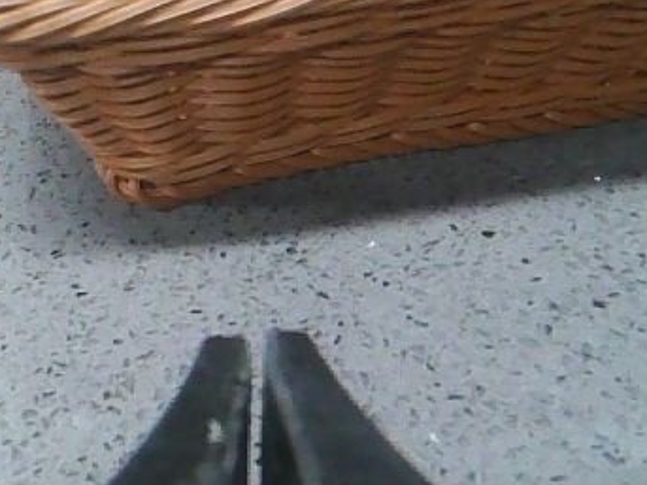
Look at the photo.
Input: how do i move the hand so it points straight at the brown wicker basket at (398, 50), left/right and up/down
Use cm.
Output: Shift 3.3 centimeters to the right and 3.0 centimeters up.
Input: Tell me whether the jaws would still fall short of the brown wicker basket at (398, 50) once pushed 17 centimeters along their axis.
Output: no
